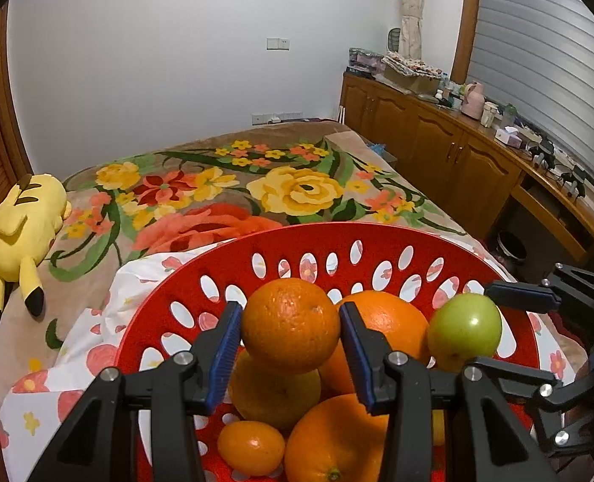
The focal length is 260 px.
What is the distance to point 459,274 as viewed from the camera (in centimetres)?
17.3

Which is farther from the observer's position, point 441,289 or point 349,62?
point 349,62

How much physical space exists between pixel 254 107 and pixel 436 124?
4.129 feet

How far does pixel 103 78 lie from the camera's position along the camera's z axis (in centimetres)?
105.2

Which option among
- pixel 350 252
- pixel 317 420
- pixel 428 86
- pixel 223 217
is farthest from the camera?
pixel 428 86

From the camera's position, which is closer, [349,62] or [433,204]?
[433,204]

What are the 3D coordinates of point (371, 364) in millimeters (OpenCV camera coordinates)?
(24, 40, 76)

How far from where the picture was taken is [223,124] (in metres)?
1.718

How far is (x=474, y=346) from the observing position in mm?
113

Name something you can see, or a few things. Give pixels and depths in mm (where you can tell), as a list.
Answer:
- red perforated basket (338, 231): 200 mm
- green apple (465, 330): 118 mm
- yellow plush toy (24, 226)

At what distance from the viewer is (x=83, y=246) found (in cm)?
56.5

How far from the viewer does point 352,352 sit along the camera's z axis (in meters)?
0.090

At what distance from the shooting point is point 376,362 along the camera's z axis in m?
0.076

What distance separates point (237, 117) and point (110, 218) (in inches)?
53.07

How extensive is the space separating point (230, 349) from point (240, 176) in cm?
87.1

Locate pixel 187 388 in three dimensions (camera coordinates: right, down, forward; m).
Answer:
(-0.033, 0.045, 0.065)

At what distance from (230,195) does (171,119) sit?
117.4cm

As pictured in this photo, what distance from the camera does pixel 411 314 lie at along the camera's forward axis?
154mm
